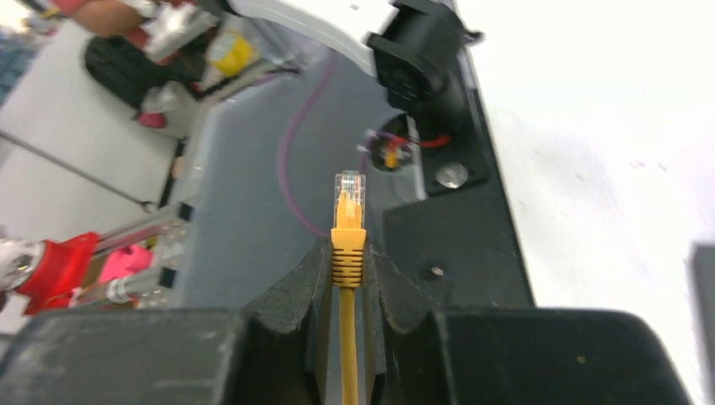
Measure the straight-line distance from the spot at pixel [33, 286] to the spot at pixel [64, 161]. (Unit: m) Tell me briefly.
They're about 1.754 m apart.
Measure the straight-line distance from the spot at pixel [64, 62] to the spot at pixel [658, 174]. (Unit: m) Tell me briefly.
They're about 2.772 m apart.
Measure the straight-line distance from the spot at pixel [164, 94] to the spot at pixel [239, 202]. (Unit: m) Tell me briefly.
They're about 2.045 m apart.
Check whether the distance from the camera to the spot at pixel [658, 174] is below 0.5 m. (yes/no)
yes
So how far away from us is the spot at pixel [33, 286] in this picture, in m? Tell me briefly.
I'd say 0.677 m.
